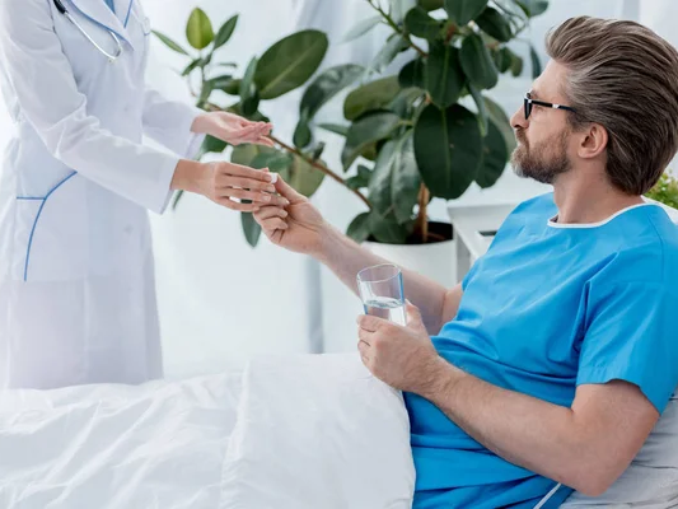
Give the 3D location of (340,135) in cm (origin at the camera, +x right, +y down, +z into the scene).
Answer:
(0, -41, 311)

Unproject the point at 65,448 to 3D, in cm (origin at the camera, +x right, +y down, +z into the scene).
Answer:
(-45, 32, 149)

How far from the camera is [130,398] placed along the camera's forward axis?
1.66 m

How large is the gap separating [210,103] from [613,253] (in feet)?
5.76

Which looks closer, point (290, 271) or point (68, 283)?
point (68, 283)

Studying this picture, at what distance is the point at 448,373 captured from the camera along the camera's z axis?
1484mm

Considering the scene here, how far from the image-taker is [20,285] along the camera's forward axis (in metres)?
1.94

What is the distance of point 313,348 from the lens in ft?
11.2

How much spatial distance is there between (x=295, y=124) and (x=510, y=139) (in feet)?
2.51

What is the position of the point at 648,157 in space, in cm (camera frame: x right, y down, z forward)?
(50, -16, 147)

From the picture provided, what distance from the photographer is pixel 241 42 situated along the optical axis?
3118 mm

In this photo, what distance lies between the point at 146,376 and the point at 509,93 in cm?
167

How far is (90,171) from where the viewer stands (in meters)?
1.85

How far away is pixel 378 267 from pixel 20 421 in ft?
2.21

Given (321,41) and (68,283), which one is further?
(321,41)

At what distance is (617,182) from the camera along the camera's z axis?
1513 millimetres

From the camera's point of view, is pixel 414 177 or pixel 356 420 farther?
pixel 414 177

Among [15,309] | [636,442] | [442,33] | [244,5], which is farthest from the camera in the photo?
[244,5]

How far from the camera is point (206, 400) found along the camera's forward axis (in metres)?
1.60

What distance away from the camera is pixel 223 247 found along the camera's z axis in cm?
330

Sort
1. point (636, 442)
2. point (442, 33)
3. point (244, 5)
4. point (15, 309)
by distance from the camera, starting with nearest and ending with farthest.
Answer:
1. point (636, 442)
2. point (15, 309)
3. point (442, 33)
4. point (244, 5)

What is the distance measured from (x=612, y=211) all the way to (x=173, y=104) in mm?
1150

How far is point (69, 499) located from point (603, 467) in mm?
777
